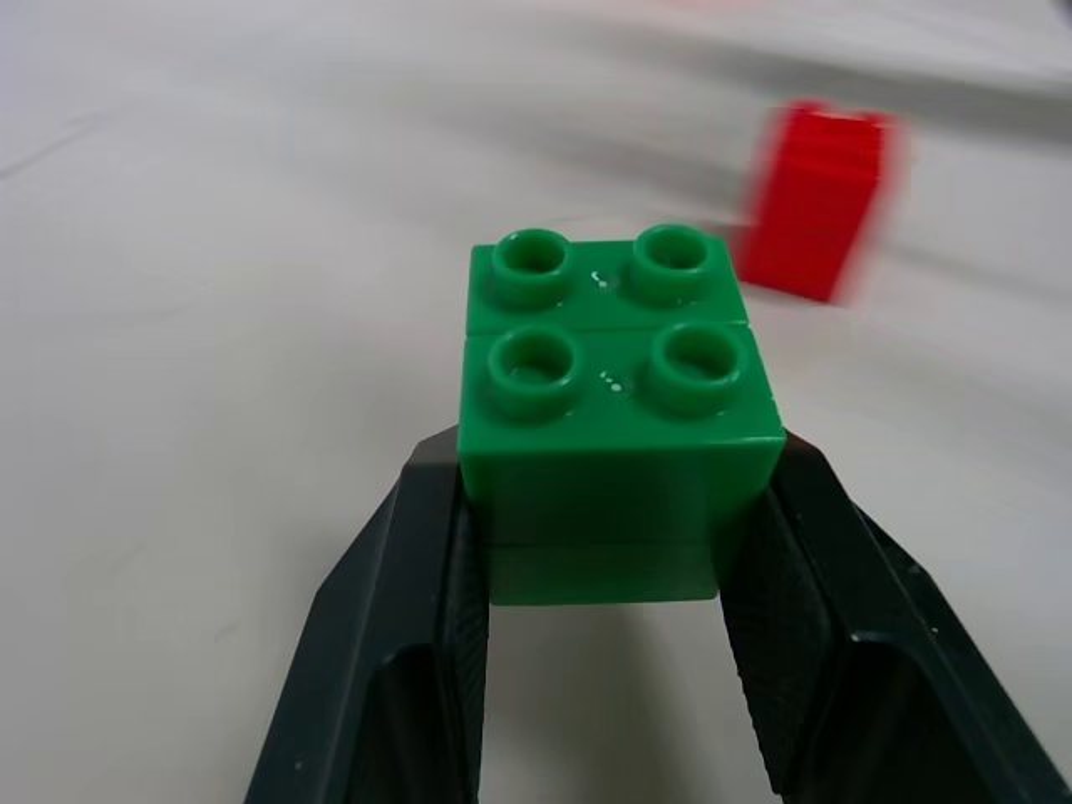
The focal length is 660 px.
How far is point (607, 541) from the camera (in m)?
0.079
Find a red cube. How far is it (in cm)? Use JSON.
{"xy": [816, 198], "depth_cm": 16.6}
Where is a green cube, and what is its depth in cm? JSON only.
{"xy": [612, 409], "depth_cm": 7.0}
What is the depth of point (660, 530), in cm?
7.7
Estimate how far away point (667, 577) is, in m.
0.087
